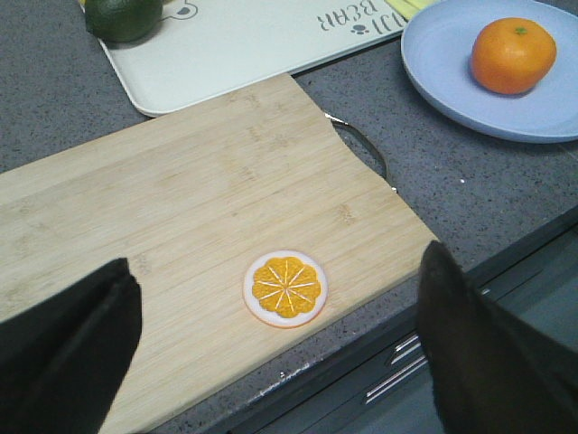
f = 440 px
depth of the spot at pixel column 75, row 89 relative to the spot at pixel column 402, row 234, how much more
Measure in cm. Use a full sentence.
Relative to the camera, the spot at pixel column 75, row 89 is deeper than the spot at pixel column 402, row 234 by 11.7 centimeters.
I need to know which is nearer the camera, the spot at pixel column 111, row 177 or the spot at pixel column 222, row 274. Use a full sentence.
Comparing the spot at pixel column 111, row 177 with the spot at pixel column 222, row 274, the nearer to the camera is the spot at pixel column 222, row 274.
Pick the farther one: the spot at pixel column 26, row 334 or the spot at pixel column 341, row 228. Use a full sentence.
Of the spot at pixel column 26, row 334 and the spot at pixel column 341, row 228, the more remote from the camera is the spot at pixel column 341, row 228.
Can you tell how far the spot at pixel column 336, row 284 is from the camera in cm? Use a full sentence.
In this image, the depth of the spot at pixel column 336, row 284 is roughly 31.0 centimeters.
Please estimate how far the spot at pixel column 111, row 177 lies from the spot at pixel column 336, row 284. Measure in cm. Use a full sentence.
A straight line from the spot at pixel column 111, row 177 to the spot at pixel column 336, row 284 would be 20.2 centimeters long.
